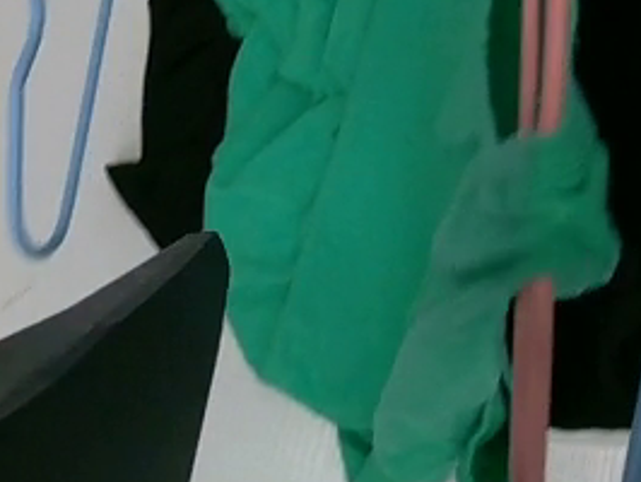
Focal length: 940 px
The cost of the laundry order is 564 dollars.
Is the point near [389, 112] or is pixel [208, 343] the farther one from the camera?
The point near [389, 112].
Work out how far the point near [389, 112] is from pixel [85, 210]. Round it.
Around 21 cm.
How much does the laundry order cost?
564 dollars
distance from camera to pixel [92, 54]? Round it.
Around 61 cm.
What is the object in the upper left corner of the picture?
a blue clothes hanger
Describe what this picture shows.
A green garment is draped around a pink hanger, with black fabric behind it, a blue hanger to the left, and a dark gripper finger reaching in from the lower left.
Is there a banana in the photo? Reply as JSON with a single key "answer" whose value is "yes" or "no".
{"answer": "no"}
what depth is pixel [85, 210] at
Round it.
Around 59 cm.
